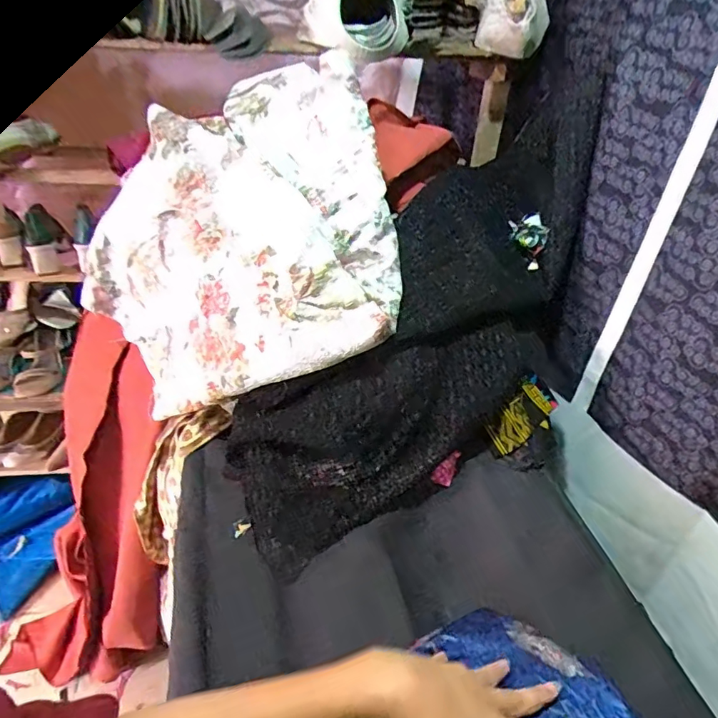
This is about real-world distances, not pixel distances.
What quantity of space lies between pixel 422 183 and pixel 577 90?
1.065 ft

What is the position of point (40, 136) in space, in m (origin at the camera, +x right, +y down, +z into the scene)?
(-0.666, -0.465, 1.035)

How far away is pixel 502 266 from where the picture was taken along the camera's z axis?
75.8 centimetres

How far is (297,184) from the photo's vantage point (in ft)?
2.185

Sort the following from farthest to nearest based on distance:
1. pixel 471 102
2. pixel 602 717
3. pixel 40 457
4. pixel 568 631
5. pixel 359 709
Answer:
pixel 40 457, pixel 471 102, pixel 568 631, pixel 602 717, pixel 359 709

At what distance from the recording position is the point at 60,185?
106.0cm

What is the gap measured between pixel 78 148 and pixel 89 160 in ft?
0.117

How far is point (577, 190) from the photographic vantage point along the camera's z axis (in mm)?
753

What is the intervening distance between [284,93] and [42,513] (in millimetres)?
1332

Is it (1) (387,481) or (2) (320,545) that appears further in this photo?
(1) (387,481)

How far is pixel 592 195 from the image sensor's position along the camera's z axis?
733 millimetres

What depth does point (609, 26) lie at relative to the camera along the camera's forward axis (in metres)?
0.734

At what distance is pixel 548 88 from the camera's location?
948 millimetres

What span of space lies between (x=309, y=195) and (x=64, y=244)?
797 millimetres

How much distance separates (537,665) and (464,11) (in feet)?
3.173

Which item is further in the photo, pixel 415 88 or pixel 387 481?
pixel 415 88

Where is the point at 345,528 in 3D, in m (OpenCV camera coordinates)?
(-0.016, 0.194, 0.566)

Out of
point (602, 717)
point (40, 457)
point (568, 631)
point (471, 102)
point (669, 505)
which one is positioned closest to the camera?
point (602, 717)

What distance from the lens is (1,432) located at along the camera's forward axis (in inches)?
53.59

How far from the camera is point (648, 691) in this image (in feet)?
1.556

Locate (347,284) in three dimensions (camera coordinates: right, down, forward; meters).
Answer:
(-0.014, -0.091, 0.606)

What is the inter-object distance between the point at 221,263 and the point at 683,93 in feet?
1.994

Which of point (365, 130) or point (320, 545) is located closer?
point (320, 545)
